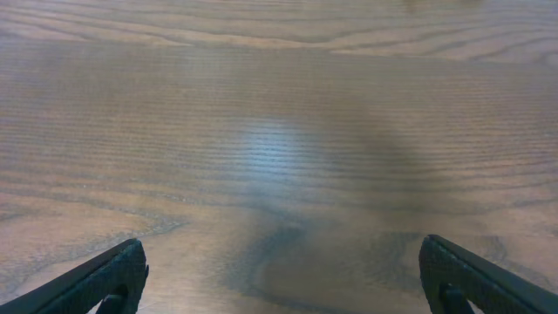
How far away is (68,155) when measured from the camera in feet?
0.700

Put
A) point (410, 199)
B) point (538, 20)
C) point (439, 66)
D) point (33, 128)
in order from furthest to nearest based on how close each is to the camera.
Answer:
1. point (538, 20)
2. point (439, 66)
3. point (33, 128)
4. point (410, 199)

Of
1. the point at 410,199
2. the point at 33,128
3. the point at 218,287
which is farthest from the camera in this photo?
the point at 33,128

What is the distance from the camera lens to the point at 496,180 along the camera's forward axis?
21.2cm

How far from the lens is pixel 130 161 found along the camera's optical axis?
0.212 m

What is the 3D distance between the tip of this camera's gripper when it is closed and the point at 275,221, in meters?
0.097

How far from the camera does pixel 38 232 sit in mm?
183

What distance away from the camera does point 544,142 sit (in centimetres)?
23.2

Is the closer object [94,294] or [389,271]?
[94,294]

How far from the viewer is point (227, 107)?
9.49 inches

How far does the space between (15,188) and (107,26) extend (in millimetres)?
184

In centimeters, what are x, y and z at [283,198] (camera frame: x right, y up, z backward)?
(0.5, -3.0, -20.0)

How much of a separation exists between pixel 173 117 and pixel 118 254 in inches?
6.56

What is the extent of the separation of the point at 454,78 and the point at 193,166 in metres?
0.252

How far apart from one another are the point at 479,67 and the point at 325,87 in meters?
0.159

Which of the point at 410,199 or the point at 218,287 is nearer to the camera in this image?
the point at 218,287

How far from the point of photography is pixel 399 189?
206 mm

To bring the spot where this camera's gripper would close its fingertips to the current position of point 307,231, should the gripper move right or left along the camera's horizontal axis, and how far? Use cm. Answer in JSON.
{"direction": "right", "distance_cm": 2.1}

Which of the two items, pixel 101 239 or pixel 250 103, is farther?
pixel 250 103

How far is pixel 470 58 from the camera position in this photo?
0.282 meters

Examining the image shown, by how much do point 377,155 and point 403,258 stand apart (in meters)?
0.077

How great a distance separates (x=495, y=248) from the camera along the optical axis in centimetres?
18.6

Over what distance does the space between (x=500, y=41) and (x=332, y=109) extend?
0.214 metres

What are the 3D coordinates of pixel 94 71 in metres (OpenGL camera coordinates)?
(-0.168, 0.077, -0.258)

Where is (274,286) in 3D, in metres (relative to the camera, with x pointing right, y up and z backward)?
(-0.001, -0.079, -0.171)

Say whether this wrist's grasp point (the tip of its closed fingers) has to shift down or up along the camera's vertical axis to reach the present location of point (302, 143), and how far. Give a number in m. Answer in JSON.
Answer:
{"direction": "up", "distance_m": 0.045}

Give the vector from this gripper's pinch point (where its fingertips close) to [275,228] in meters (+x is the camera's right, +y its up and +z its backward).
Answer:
(-0.001, -0.013, -0.094)
